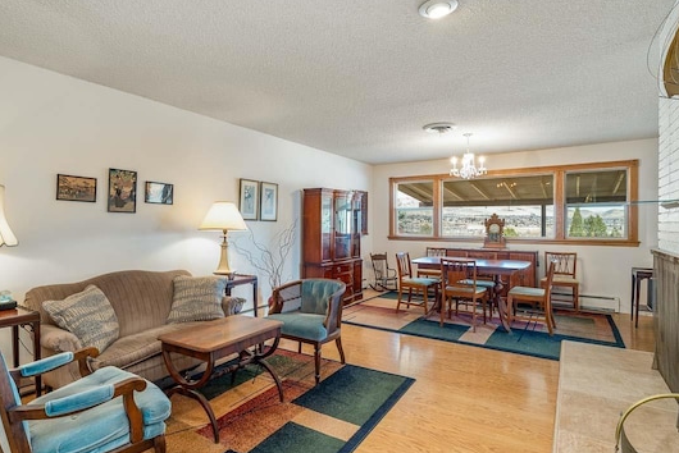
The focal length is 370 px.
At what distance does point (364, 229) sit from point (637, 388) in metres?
4.81

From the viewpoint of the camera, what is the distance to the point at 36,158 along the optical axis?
9.32ft

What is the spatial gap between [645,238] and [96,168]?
22.8 feet

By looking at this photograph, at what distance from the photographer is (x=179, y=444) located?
2191mm

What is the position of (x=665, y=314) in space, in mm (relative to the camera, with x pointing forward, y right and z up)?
(2662, 2236, -604)

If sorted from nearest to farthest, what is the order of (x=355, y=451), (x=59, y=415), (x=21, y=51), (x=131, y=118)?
(x=59, y=415), (x=355, y=451), (x=21, y=51), (x=131, y=118)

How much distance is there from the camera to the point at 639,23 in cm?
233

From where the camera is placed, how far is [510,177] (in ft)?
21.3

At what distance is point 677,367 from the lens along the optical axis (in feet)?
7.62

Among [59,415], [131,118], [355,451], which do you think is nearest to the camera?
[59,415]

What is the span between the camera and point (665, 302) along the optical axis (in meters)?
2.66

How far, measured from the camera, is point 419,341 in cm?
422

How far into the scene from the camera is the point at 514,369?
135 inches

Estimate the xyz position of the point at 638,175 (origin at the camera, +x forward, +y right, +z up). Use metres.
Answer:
(5.56, 4.30, 0.73)

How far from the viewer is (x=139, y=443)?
1.69 metres

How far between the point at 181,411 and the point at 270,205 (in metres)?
2.98

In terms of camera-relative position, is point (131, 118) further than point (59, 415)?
Yes

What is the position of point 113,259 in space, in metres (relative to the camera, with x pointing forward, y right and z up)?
(3.33, -2.06, -0.30)

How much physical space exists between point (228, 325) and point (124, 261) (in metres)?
1.40

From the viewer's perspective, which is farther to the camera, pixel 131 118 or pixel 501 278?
pixel 501 278

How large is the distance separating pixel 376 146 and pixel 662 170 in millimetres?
3637

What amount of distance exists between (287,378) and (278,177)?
2.92 meters

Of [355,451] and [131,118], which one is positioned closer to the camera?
[355,451]
